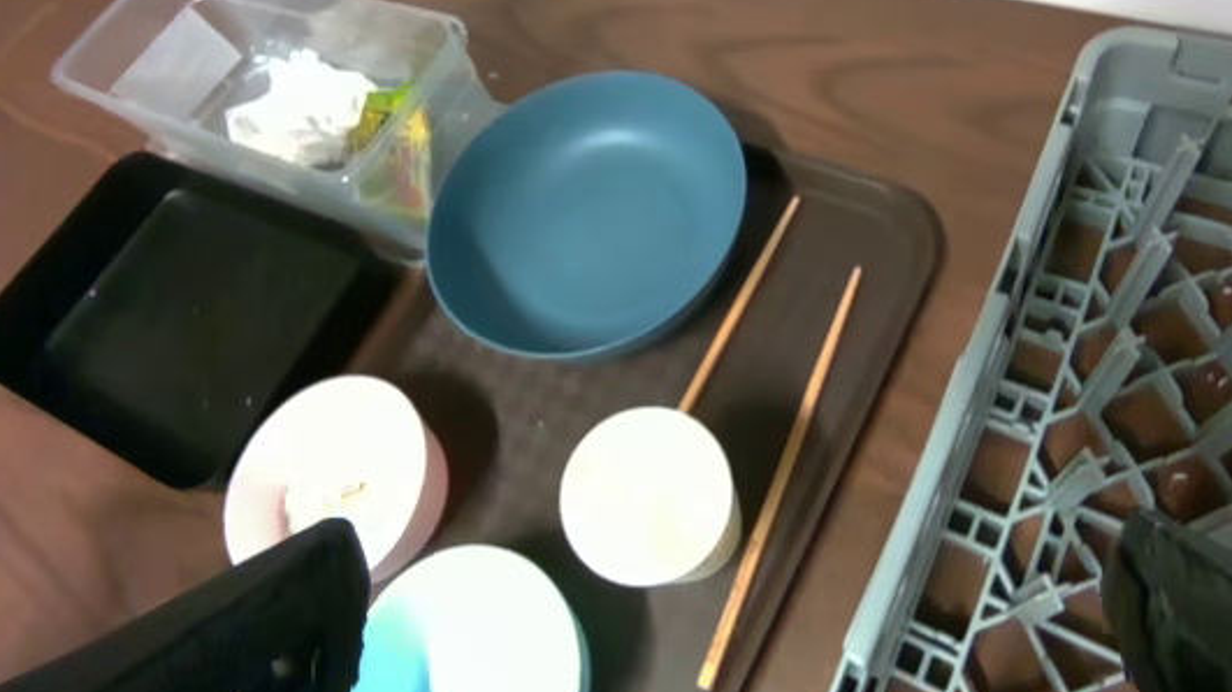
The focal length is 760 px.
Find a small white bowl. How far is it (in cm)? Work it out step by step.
Pixel: (342, 449)
Edges: (240, 461), (447, 489)
Span in pixels = sqrt((447 - 240)**2 + (489 - 461)**2) = 209 px
True span ~ 12.0 cm
Depth = focal length * true span / span in pixels = 760 * 12.0 / 209 = 43.6 cm
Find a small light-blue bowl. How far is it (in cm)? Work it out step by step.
Pixel: (588, 207)
Edges: (473, 336), (708, 101)
Span in pixels = sqrt((708 - 473)**2 + (336 - 101)**2) = 332 px
True span ~ 20.1 cm
Depth = focal length * true span / span in pixels = 760 * 20.1 / 332 = 46.0 cm
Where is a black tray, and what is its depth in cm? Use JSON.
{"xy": [191, 300], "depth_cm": 54.3}
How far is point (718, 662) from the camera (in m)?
0.363
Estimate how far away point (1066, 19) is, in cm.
50.0
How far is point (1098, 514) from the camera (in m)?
0.347
